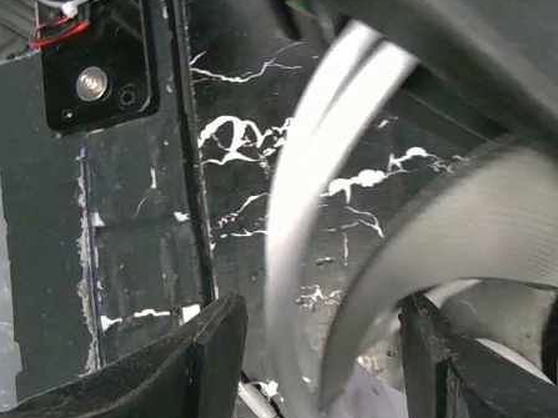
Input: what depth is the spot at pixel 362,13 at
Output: 8.1 centimetres or so.
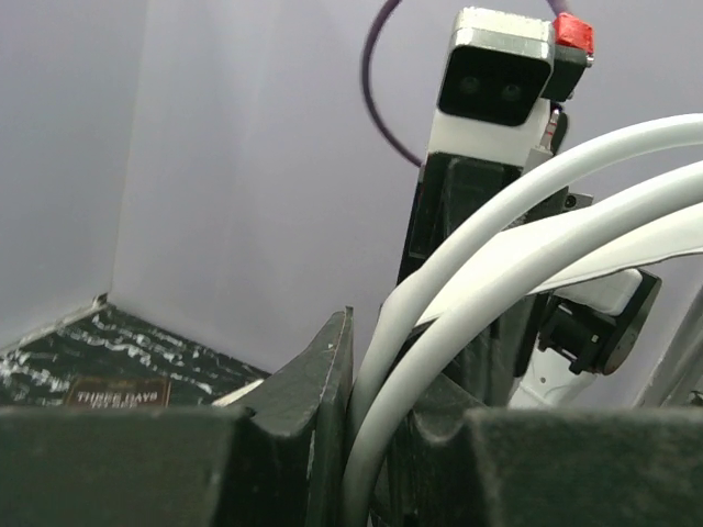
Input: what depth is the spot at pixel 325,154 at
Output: 82.7 centimetres or so.
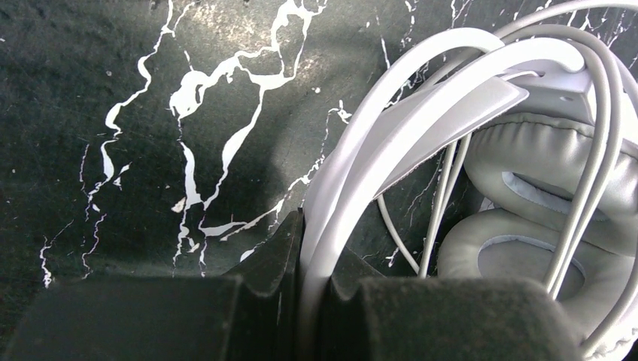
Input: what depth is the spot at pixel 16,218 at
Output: 12.2 centimetres or so.
